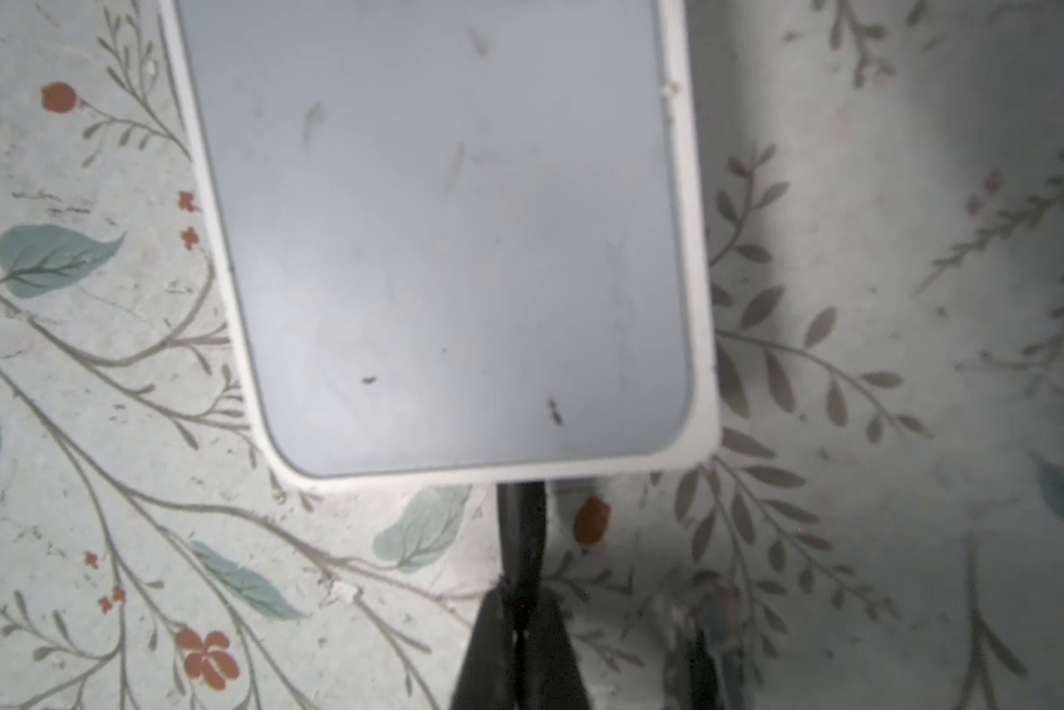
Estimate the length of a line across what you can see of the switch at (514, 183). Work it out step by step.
Actual size ≈ 7.0 cm
Edges: (206, 222), (697, 161)
Size in pixels = √((697 - 206)² + (222 - 161)²) = 495 px
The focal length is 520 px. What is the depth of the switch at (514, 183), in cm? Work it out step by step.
Depth = focal length × actual size / size in pixels = 520 × 7.0 / 495 = 7.4 cm
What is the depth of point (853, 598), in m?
0.09
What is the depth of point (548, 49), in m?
0.07
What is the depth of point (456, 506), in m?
0.10
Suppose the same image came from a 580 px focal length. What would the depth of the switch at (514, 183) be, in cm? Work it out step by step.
Depth = focal length × actual size / size in pixels = 580 × 7.0 / 495 = 8.2 cm
